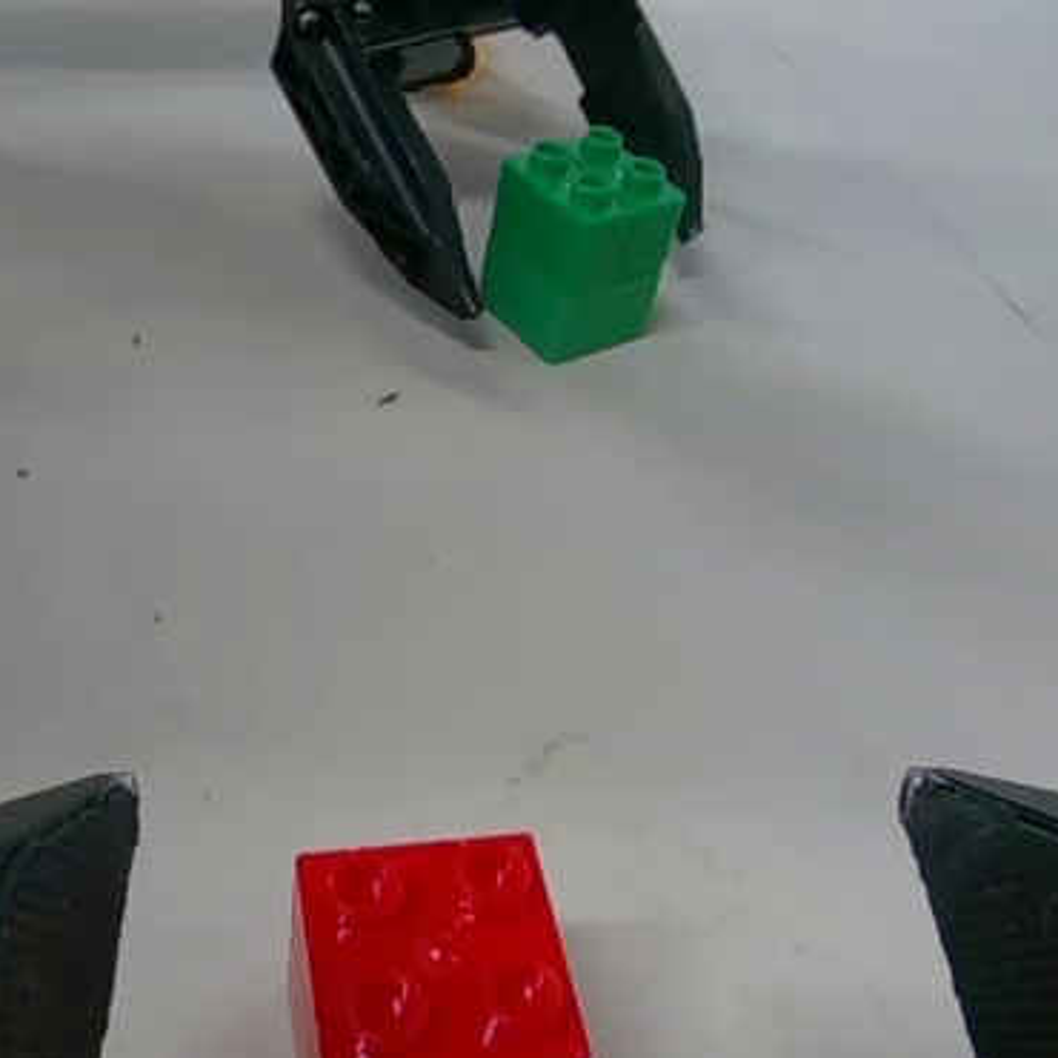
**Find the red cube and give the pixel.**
(438, 1002)

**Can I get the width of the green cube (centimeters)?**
About 4.3 centimetres.

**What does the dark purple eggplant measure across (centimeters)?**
No dark purple eggplant visible.

